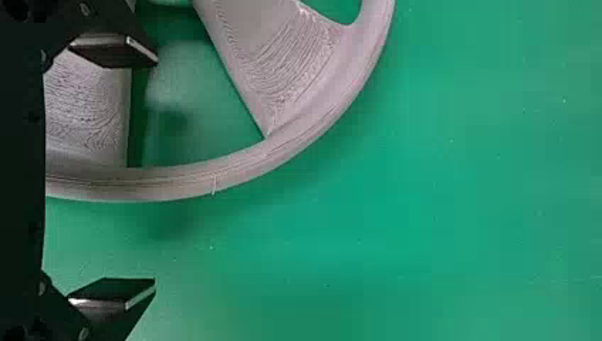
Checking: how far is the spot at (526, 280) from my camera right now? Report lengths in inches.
about 11.3in
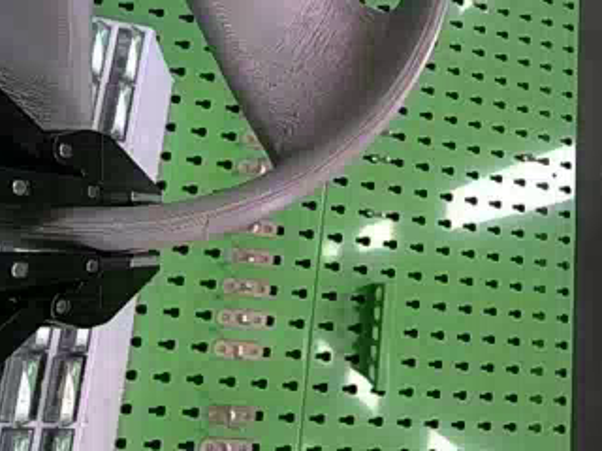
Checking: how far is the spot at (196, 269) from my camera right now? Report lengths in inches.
about 26.0in
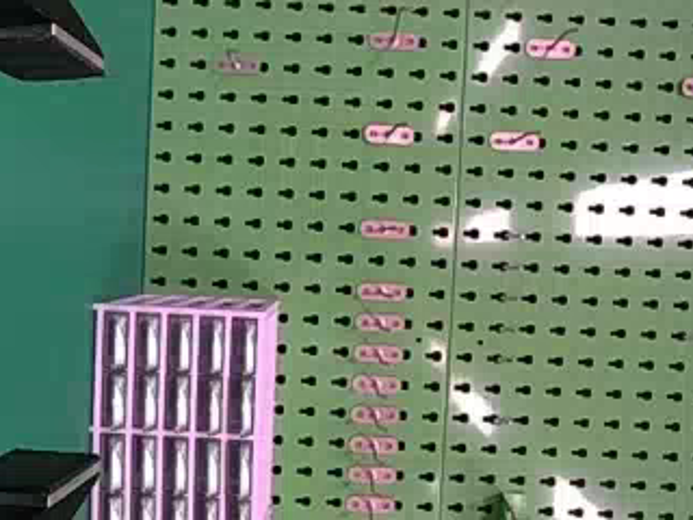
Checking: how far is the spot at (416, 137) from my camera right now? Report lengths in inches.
about 30.4in
